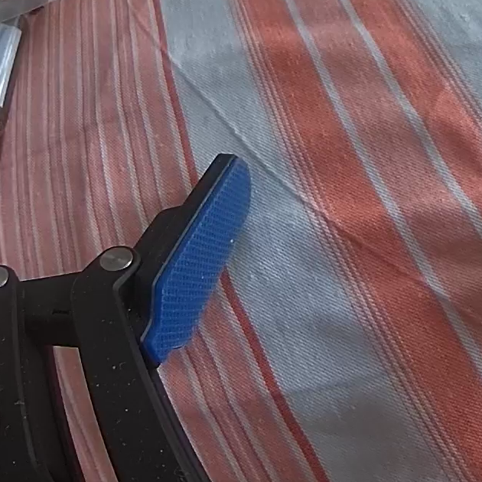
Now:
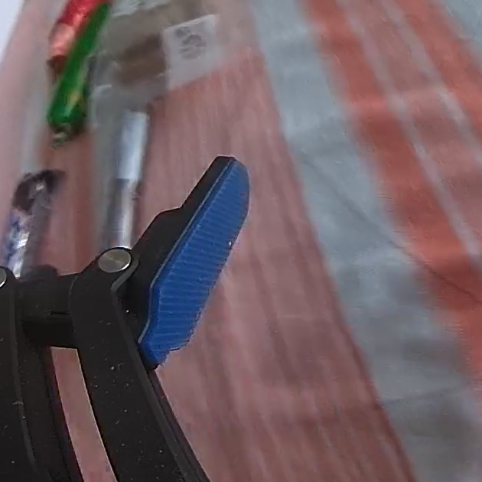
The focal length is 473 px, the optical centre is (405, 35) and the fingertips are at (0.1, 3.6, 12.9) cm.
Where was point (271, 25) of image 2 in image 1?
out of view
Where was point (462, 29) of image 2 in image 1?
out of view
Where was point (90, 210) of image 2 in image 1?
out of view
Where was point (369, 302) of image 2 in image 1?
[268, 268]
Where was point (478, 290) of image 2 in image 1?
[399, 258]
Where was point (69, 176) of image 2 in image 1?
out of view
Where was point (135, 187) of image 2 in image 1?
out of view
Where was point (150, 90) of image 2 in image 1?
[27, 1]
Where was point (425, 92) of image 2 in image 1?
[340, 28]
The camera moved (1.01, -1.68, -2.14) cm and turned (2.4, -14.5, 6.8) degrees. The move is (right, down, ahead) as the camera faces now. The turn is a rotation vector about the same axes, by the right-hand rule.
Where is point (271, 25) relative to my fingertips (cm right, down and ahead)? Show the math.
Same point in image 1: out of view, so can't triangulate
Depth ≈ 22.0 cm
Right of the camera ≈ -6.4 cm
Down from the camera ≈ -0.5 cm
Offset = (right, down, depth) - fingertips = (-6.4, -0.5, 22.0) - (0.1, 3.6, 12.9) = (-6.5, -4.1, 9.1) cm
Would closing now pinch that exact spot? no
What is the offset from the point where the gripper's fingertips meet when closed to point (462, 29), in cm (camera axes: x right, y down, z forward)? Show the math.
Same point in image 1: out of view, so can't triangulate
Depth ≈ 18.4 cm
Right of the camera = (x - centre x) × depth / focal length = (462 - 405) × 18.4 / 473 = 2.2 cm
Down from the camera = (y - centre y) × depth / focal length = (29 - 35) × 18.4 / 473 = -0.2 cm
Offset = (right, down, depth) - fingertips = (2.2, -0.2, 18.4) - (0.1, 3.6, 12.9) = (2.1, -3.8, 5.5) cm
Would closing now pinch that exact spot? no
